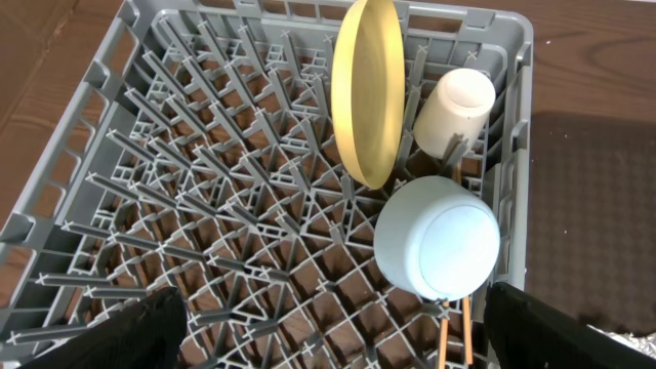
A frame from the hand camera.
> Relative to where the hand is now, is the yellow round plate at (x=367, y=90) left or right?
Right.
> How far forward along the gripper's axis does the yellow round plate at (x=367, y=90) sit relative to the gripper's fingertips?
0.279 meters.
